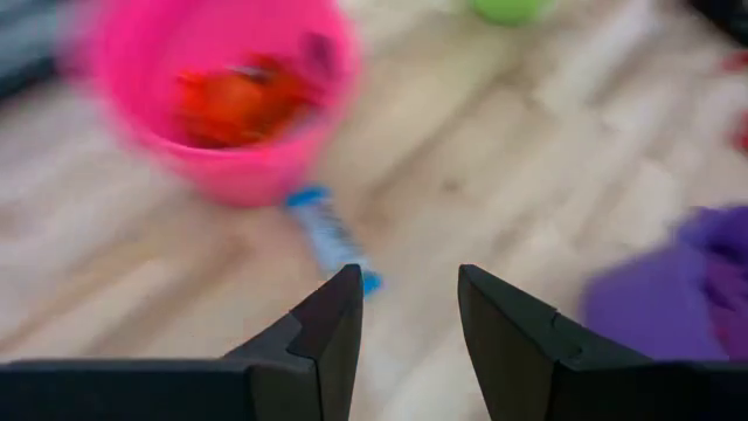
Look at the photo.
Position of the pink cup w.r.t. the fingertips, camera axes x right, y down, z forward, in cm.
(-15.6, -13.6, 14.1)

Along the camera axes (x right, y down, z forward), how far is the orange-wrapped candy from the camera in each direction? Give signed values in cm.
(-9.3, -7.6, 26.1)

